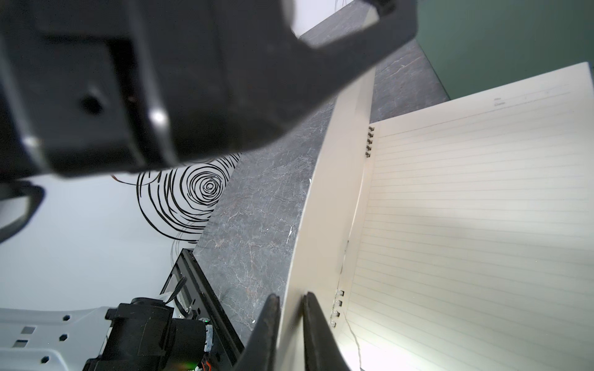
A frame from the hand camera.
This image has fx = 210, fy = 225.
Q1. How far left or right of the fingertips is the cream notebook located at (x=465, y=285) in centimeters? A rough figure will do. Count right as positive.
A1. +14

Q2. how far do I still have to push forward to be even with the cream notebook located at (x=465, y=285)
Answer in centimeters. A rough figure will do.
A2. 5

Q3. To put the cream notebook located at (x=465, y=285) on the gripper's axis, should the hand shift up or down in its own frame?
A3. down

